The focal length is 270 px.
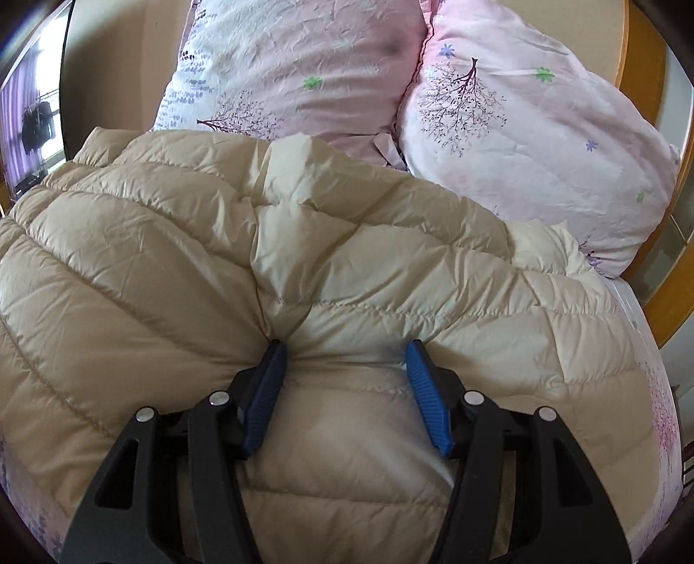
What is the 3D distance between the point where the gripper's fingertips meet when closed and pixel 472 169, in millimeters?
290

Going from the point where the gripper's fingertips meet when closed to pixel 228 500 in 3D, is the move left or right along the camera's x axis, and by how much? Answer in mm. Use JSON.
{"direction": "left", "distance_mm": 26}

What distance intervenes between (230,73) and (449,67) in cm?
28.4

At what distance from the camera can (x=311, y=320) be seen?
112 millimetres

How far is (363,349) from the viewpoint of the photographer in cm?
11.2

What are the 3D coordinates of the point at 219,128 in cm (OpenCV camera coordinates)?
(-17.0, -21.2, 28.8)

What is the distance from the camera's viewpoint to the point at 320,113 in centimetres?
27.8

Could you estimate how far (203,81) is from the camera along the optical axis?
255 millimetres

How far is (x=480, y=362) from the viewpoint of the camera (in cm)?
10.9

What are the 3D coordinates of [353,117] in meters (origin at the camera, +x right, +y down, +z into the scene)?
(0.010, -0.210, 0.291)

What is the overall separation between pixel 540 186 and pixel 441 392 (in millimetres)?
330

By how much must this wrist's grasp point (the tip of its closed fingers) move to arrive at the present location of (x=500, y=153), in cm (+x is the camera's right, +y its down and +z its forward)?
(19.3, -20.0, 13.5)

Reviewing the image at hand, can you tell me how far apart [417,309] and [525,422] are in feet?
0.221

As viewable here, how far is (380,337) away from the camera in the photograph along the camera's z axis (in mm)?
112

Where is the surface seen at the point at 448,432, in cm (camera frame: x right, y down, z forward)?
(3.0, 4.3, 6.5)

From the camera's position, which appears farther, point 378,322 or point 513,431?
point 378,322

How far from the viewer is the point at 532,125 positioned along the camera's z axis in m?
0.224

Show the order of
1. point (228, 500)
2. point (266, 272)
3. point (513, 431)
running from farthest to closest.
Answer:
1. point (266, 272)
2. point (513, 431)
3. point (228, 500)

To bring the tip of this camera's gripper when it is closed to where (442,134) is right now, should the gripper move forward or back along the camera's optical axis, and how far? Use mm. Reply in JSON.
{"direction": "forward", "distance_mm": 156}

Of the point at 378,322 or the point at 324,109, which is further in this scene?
the point at 324,109

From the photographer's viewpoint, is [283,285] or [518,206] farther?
[518,206]

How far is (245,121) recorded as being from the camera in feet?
0.917

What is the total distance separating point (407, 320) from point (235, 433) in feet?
0.269

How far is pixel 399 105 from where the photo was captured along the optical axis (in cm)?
30.8

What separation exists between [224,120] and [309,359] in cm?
33.5

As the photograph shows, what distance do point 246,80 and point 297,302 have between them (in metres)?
0.326

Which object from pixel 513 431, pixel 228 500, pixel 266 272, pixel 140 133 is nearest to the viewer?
pixel 228 500
